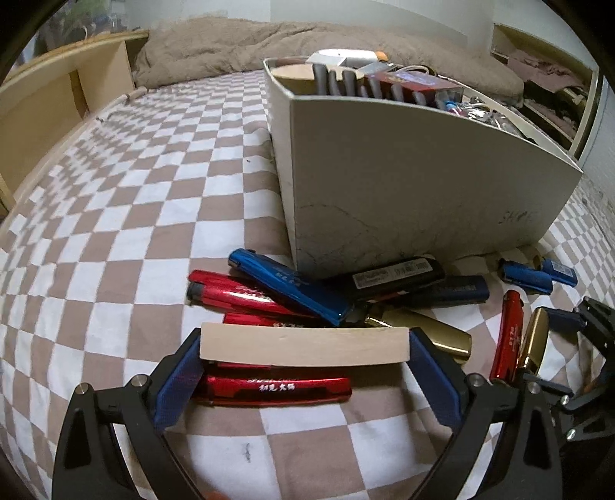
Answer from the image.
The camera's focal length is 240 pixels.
Query: Say the depth of the surface at [399, 123]. Roughly is fine. Reply in plain English.
Result: Maybe 3 inches.
Query: Could you estimate how far the surface at [289, 158] is from the camera? Roughly is fine. Reply in plain English.
Result: Maybe 3 inches.
Query: Guess how far the surface at [275, 420] is from the lens. Roughly is fine. Reply in plain English.
Result: About 4 inches from the camera.
Query: Along the viewing direction, how far away is the surface at [115, 171]? Roughly is fine. Reply in plain English.
Result: Roughly 9 inches from the viewpoint.
Query: What's the difference between how far the surface at [473, 260] is and how far the surface at [349, 111] is from the camera? Roughly is fine. Reply in plain English.
Result: By about 4 inches.
Query: what depth is the surface at [244, 374] at
Roughly is fine. Reply in plain English.
Result: The depth is 4 inches.
Query: Give the 3D distance separating the surface at [349, 111] and the surface at [244, 374]. Roughly is fine. Reply in plain English.
Result: Roughly 5 inches.
